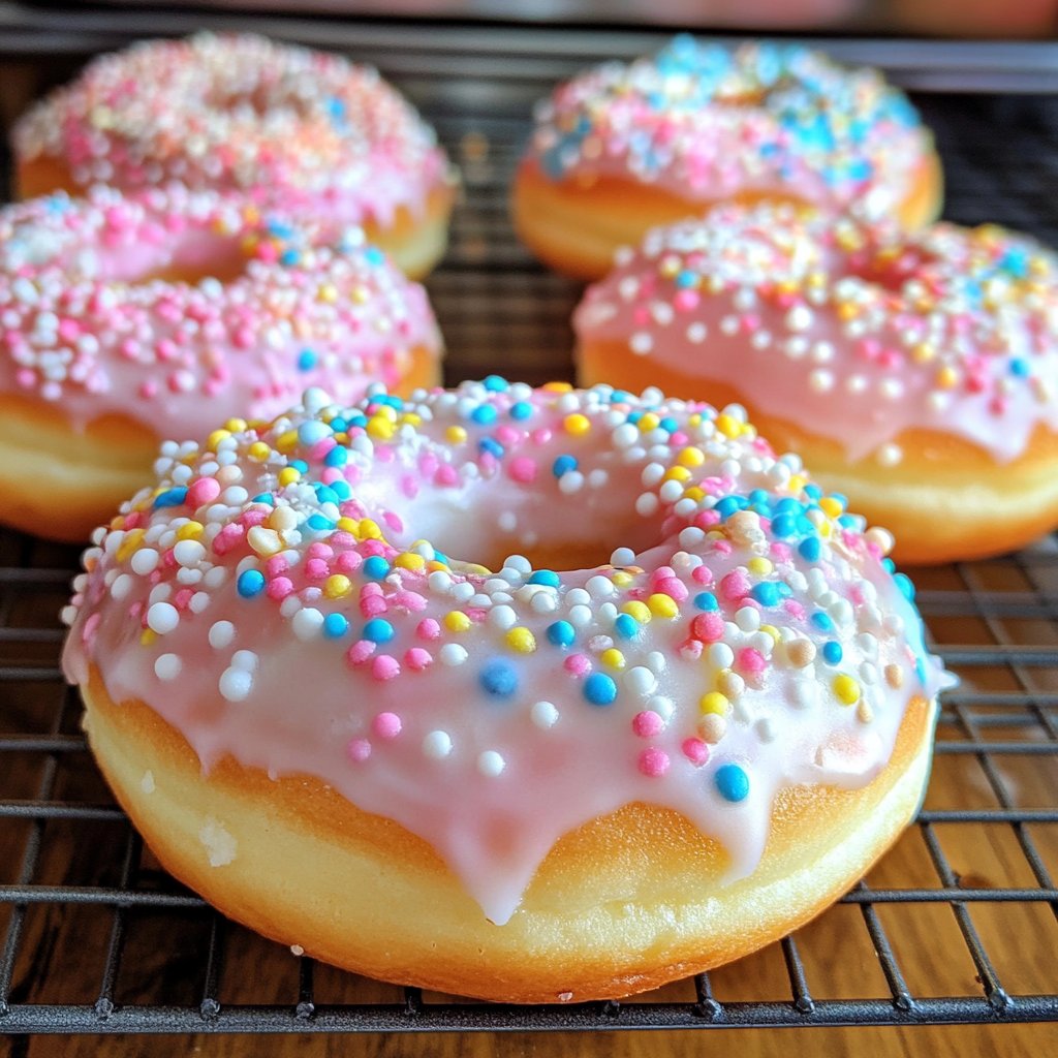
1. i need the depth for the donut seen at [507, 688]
approximately 7.3 in
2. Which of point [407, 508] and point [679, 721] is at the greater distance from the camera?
point [407, 508]
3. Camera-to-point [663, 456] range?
approximately 8.8 in
